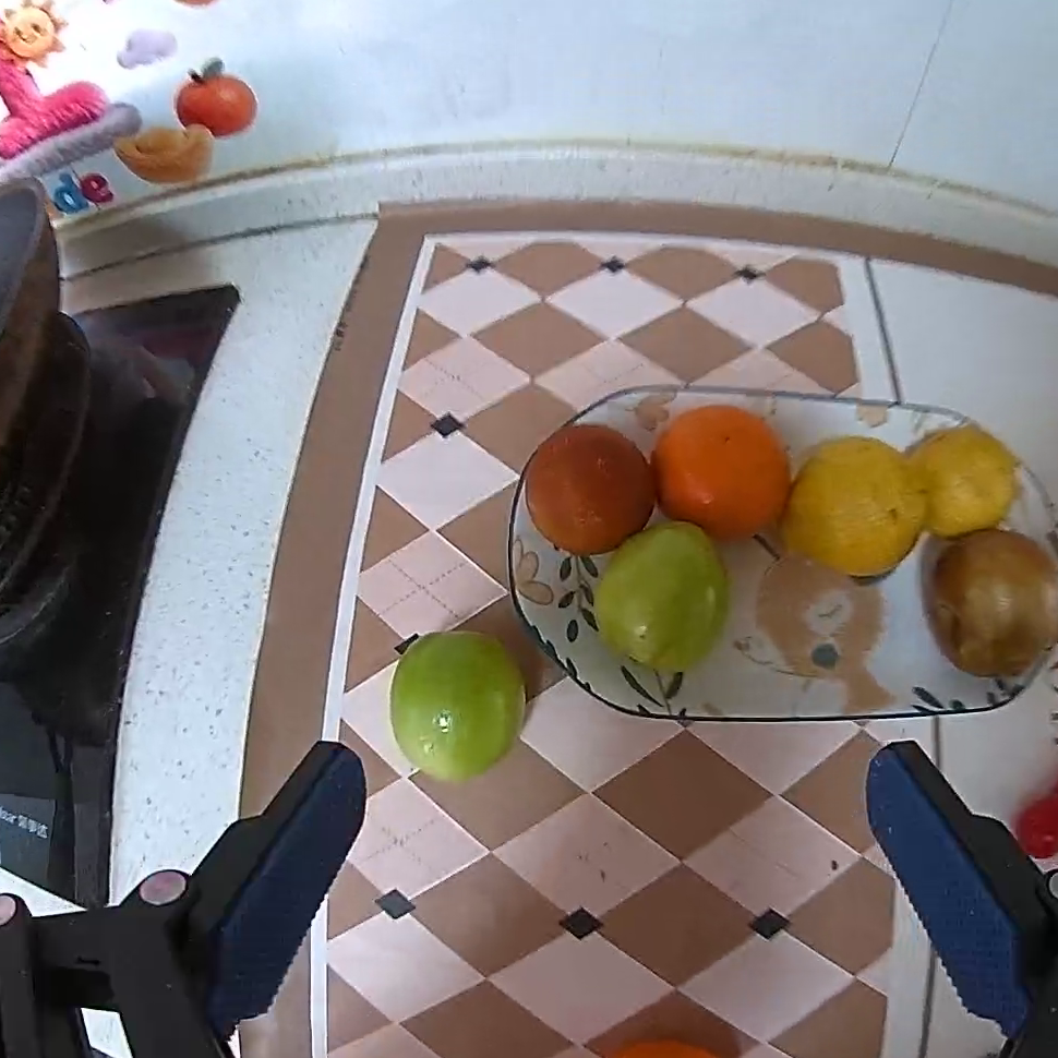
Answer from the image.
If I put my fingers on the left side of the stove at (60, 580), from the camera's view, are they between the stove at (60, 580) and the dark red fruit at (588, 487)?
no
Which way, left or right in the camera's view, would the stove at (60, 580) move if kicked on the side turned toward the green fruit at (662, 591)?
left
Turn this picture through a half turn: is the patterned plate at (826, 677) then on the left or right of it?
left
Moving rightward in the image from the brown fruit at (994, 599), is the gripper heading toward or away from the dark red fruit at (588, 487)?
away from
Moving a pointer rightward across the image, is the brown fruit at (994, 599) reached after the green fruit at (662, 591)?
yes
